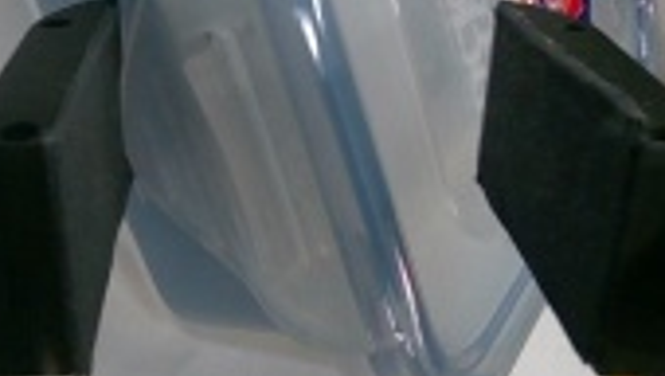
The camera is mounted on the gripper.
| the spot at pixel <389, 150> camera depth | 10.5 cm |
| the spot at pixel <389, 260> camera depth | 10.5 cm |
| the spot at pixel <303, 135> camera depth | 9.7 cm |
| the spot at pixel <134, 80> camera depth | 10.7 cm |
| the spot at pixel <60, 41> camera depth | 9.2 cm |
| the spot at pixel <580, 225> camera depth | 8.6 cm |
